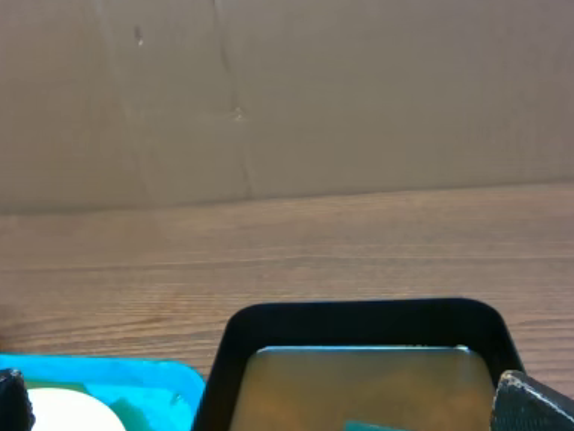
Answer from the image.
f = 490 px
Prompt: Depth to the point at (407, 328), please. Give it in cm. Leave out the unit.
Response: 35.4

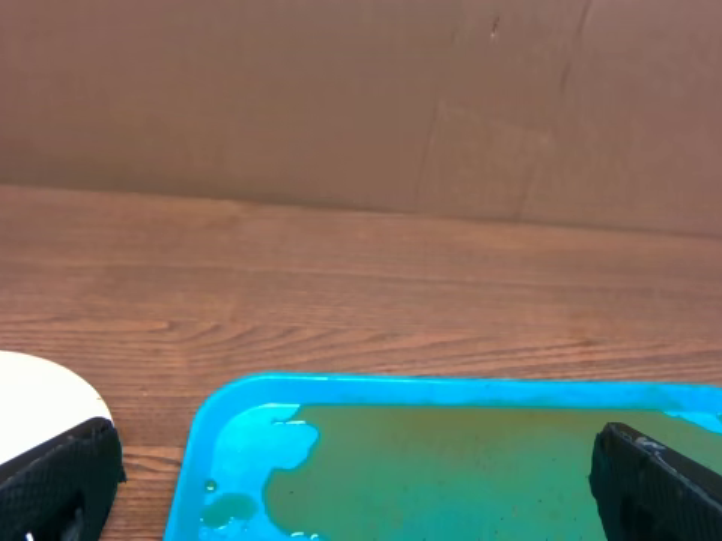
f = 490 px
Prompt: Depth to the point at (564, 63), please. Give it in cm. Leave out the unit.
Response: 55.2

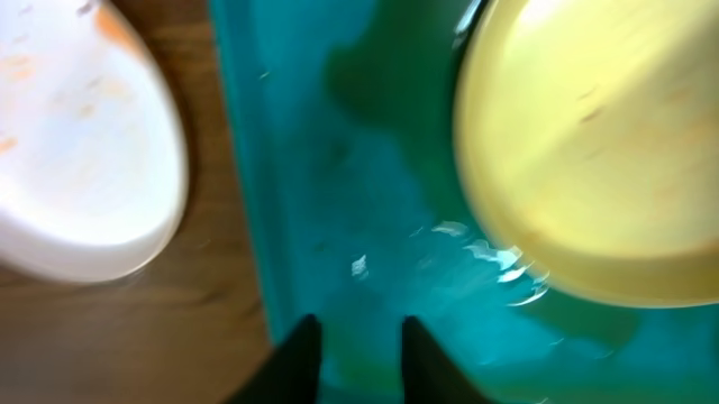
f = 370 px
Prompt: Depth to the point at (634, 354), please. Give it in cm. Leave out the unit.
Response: 21.1

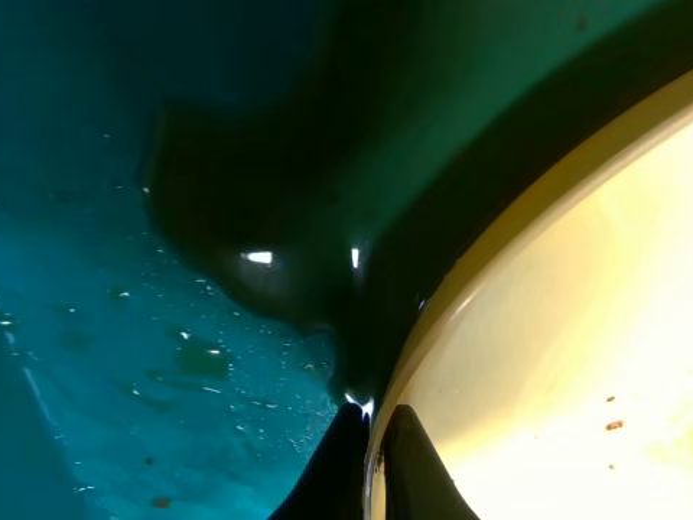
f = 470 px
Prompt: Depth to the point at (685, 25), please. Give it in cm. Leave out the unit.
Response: 6.1

